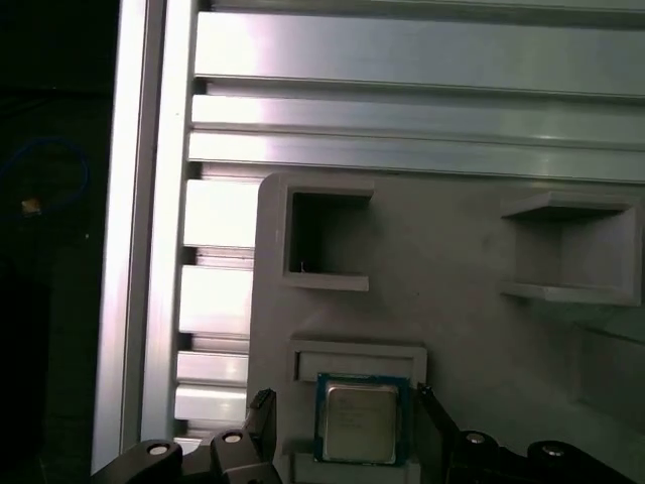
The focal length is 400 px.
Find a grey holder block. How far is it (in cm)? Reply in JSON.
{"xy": [578, 241], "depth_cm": 16.0}
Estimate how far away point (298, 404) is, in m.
0.176
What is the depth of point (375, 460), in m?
0.162
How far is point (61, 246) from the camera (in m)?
1.066
